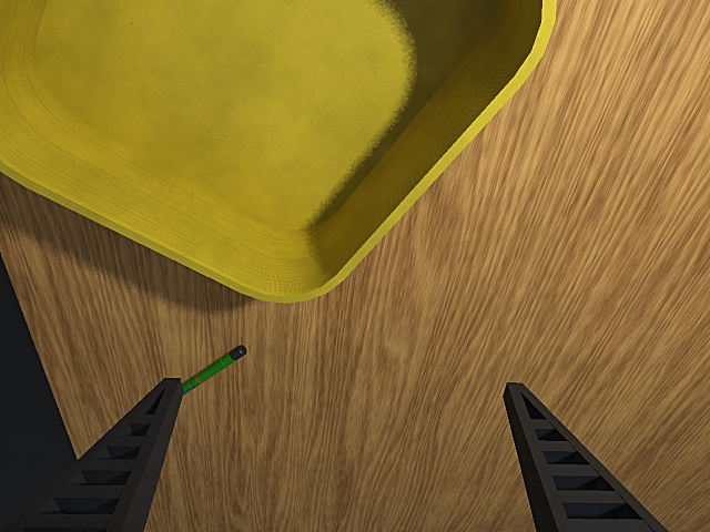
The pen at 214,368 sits 53.5 cm from the camera.
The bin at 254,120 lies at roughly 37.9 cm from the camera.
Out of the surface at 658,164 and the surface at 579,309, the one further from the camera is the surface at 579,309.
